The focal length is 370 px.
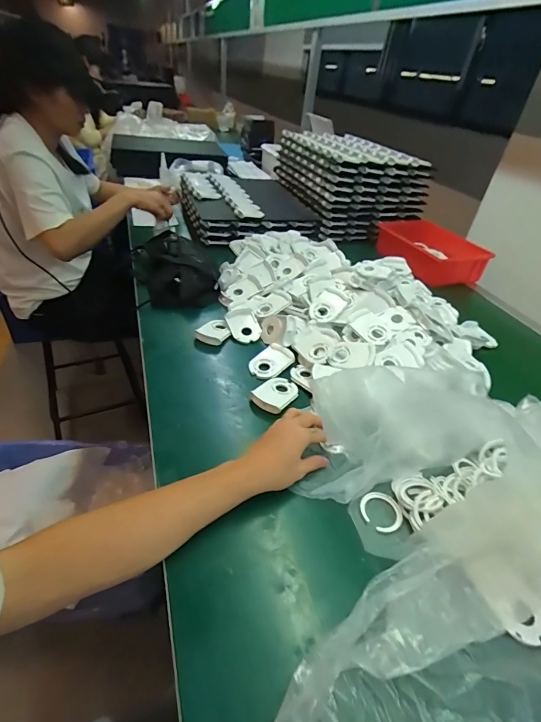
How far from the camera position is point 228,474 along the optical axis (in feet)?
1.43

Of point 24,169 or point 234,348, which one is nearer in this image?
point 234,348

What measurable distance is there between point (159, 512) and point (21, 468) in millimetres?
926

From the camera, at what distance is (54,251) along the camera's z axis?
3.167ft

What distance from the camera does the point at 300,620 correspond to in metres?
0.36

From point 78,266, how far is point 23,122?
0.38m

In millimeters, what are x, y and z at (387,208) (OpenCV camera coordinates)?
(397, -516, 1251)

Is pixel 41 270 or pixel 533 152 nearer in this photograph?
pixel 41 270

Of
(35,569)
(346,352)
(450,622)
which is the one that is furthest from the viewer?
(346,352)

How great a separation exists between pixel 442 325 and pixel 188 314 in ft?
1.75

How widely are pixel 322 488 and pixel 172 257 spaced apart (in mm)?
628

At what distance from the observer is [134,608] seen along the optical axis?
993 mm

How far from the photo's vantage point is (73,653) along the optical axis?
1.04 m

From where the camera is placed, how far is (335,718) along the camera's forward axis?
30.5 centimetres

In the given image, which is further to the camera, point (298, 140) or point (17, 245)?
point (298, 140)

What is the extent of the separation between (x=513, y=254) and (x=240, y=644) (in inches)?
70.44

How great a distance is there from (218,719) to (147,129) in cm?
236.2

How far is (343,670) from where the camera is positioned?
322 mm

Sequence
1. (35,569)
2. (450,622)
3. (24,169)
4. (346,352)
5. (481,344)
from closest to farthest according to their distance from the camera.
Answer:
(35,569)
(450,622)
(346,352)
(481,344)
(24,169)

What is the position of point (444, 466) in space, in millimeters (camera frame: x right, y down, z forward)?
(239, 145, 509)

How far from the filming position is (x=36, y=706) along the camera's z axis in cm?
94.9

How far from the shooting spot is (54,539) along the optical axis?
0.34 m

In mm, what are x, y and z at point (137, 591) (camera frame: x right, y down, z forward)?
(-361, 624, 1002)
